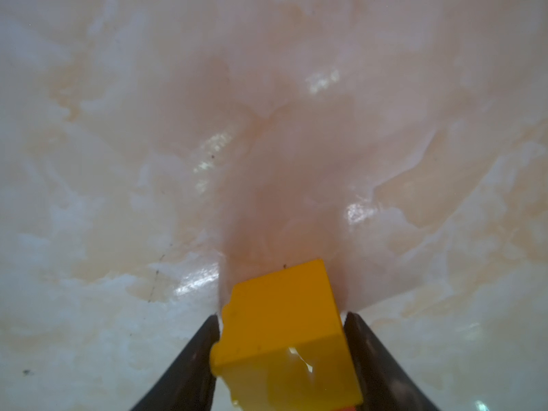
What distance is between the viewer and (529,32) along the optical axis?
0.202 feet

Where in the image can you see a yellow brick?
(279, 288)

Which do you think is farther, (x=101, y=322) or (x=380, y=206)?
(x=101, y=322)

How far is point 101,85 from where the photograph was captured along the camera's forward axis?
7.0 centimetres

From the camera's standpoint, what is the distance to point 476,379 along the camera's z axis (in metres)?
0.12

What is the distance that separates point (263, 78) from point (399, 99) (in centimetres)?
4.3

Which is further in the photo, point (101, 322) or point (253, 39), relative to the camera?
point (101, 322)

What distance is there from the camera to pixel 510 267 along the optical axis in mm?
92

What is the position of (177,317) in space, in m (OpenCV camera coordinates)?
(-0.042, 0.046, 0.106)

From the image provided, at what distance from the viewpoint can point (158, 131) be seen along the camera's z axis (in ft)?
0.25

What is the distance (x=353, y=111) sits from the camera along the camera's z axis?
0.234 feet

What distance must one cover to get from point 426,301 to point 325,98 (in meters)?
0.09

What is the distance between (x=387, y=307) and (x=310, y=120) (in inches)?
3.26

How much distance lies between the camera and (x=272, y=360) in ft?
0.23

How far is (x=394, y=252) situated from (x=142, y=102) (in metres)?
0.10

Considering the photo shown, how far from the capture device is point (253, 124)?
0.07 metres

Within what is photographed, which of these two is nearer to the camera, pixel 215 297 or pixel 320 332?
pixel 320 332

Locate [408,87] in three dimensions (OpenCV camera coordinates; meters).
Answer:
(0.041, -0.034, 0.068)
